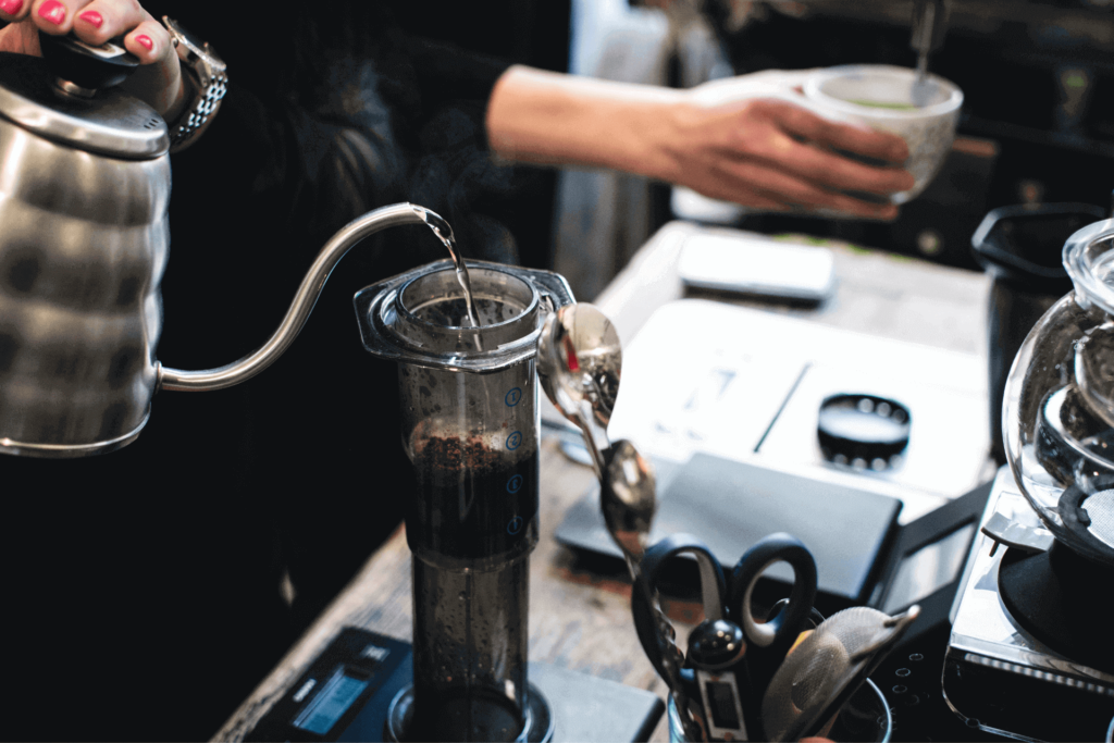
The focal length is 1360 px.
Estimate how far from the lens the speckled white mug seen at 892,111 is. Approx. 92.7 centimetres
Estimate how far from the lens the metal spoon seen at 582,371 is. Approx. 57.5 centimetres
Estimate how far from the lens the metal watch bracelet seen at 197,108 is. Approx. 63.9 centimetres
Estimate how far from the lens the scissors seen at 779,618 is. Approx. 63.1 centimetres
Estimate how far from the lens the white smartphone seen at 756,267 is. Approx. 130.7 centimetres
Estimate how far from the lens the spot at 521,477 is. Approx. 65.7 centimetres
